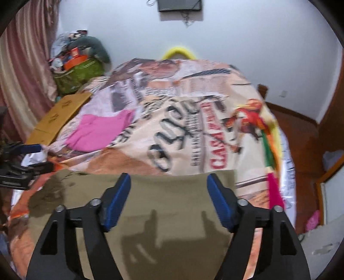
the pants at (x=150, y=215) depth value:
19.9 centimeters
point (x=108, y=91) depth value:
55.2 centimeters
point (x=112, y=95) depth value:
54.3 centimeters
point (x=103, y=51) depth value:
116.3 centimeters
